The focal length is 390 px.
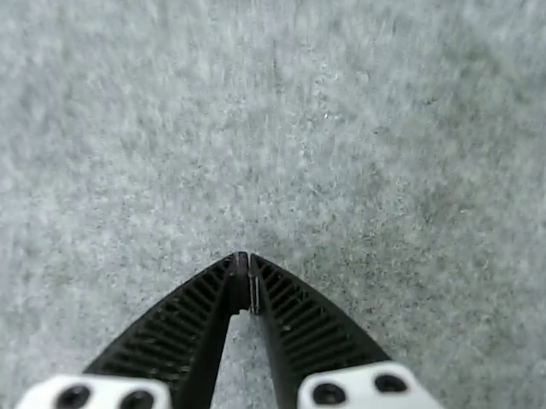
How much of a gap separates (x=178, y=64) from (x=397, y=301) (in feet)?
0.45

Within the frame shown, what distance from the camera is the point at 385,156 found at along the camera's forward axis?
16.2 cm

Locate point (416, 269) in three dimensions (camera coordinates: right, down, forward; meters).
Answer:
(0.062, 0.028, 0.156)

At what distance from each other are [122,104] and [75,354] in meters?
0.11

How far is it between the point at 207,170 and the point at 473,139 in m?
0.11

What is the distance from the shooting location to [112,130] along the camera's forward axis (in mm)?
171

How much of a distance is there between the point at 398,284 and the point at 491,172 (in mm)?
60

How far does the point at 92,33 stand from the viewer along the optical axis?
17.6cm

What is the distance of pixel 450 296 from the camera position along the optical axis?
0.506 feet

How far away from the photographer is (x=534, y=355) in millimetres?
150

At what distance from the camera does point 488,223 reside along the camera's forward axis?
0.16 metres

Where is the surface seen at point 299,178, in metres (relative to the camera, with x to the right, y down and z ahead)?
(0.015, -0.009, 0.164)

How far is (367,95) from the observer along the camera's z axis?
166 mm

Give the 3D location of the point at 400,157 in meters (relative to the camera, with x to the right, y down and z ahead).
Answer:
(0.057, -0.018, 0.162)

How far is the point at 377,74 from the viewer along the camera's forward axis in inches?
6.54

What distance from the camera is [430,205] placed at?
159 millimetres

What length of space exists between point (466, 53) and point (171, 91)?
12.7 cm

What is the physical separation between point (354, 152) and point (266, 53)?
0.06 metres
